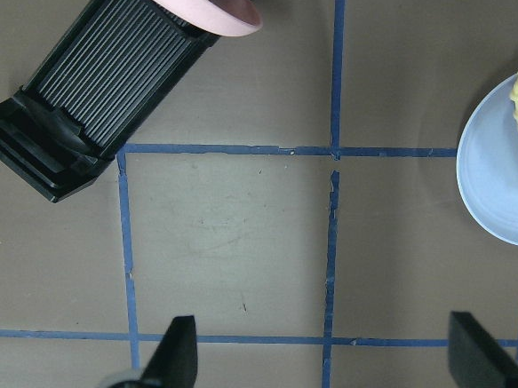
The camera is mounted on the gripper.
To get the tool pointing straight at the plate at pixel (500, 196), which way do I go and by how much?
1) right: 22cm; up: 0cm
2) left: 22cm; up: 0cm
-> 1
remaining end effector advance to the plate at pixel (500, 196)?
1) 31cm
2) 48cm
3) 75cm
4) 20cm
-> 1
